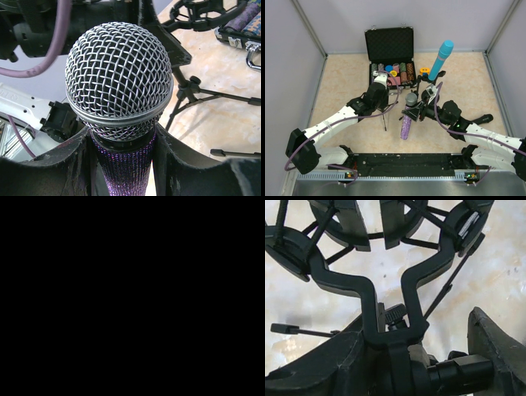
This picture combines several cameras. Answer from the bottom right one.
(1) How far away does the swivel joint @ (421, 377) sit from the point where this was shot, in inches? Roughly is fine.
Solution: ~4 inches
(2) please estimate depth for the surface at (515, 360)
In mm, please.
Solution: ~84 millimetres
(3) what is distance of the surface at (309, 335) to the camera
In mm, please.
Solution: ~304 millimetres
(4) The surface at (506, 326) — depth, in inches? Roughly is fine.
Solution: ~11 inches
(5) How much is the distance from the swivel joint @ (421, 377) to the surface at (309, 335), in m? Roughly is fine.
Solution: ~0.22 metres
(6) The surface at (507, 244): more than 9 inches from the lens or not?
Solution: yes
